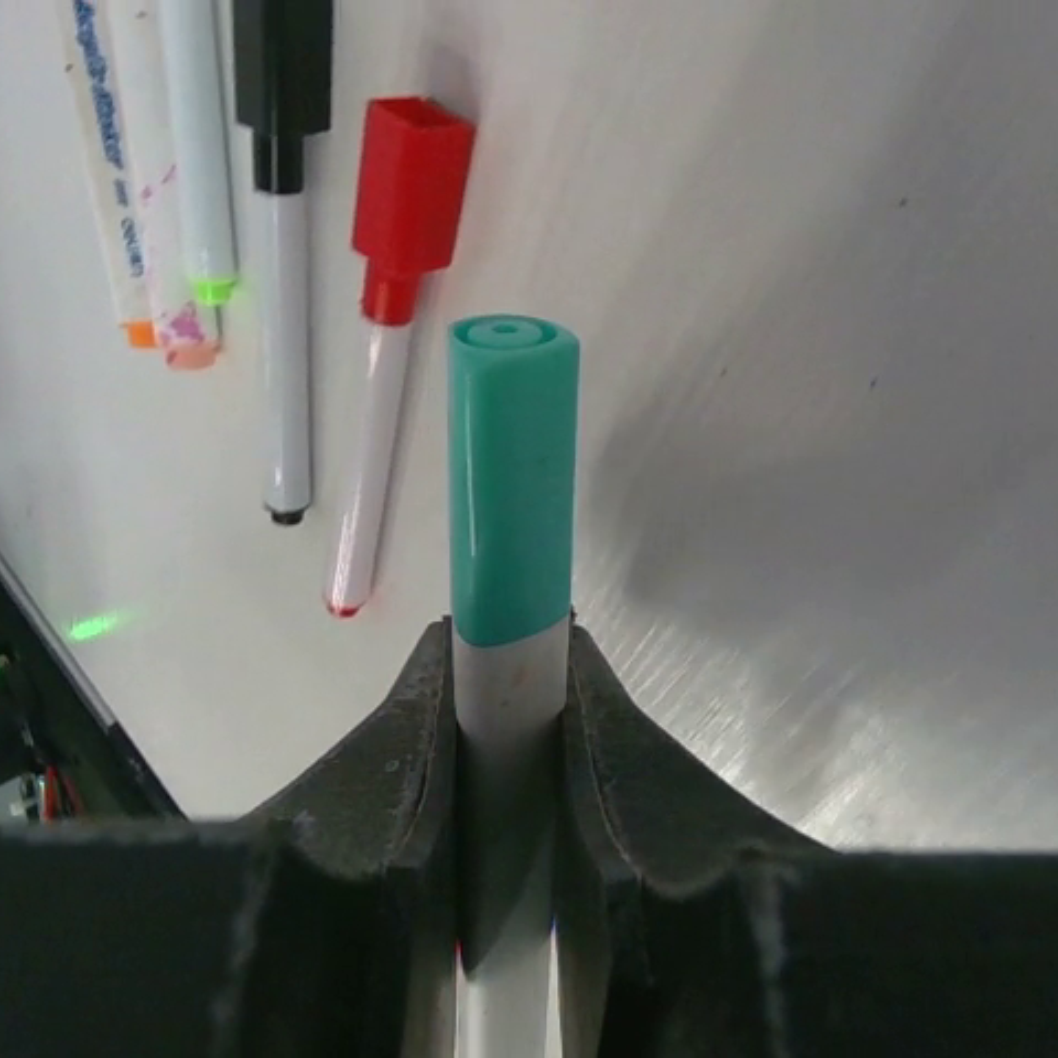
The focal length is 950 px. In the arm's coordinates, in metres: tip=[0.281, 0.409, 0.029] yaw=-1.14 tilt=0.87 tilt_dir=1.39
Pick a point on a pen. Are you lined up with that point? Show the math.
Pen: pixel (415, 142)
Spot straight below the gripper: (579, 601)
Gap right in the picture ≈ -0.025 m
Gap up in the picture ≈ 0.071 m
Picture right, in the arm's axes = (cos(yaw), sin(yaw)) = (cos(-1.14), sin(-1.14)) = (0.418, -0.909)
Picture up, in the arm's axes = (-sin(yaw), cos(yaw)) = (0.909, 0.418)
Move = gap right × picture right + gap up × picture up = -0.025 × (0.418, -0.909) + 0.071 × (0.909, 0.418) = (0.054, 0.052) m
Goal = tip + move = (0.281, 0.409) + (0.054, 0.052) = (0.335, 0.461) m
Length of the move = √(0.054² + 0.052²) = 0.075 m
Lined up (within 0.02 m)? 0.075 ≥ 0.02, so no
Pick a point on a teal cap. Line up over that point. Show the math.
Teal cap: pixel (512, 351)
Spot straight below the gripper: (579, 601)
Gap right in the picture ≈ 0.032 m, ignoring height (the point only appears left of the landing spot because of the viewpoint)
Gap up in the picture ≈ 0.058 m
Picture right, in the arm's axes = (cos(yaw), sin(yaw)) = (cos(-1.14), sin(-1.14)) = (0.418, -0.909)
Picture up, in the arm's axes = (-sin(yaw), cos(yaw)) = (0.909, 0.418)
Move = gap right × picture right + gap up × picture up = 0.032 × (0.418, -0.909) + 0.058 × (0.909, 0.418) = (0.066, -0.005) m
Goal = tip + move = (0.281, 0.409) + (0.066, -0.005) = (0.347, 0.404) m
Length of the move = √(0.066² + (-0.005)²) = 0.066 m
Lined up before moving (within 0.02 m)? 0.066 ≥ 0.02, so no
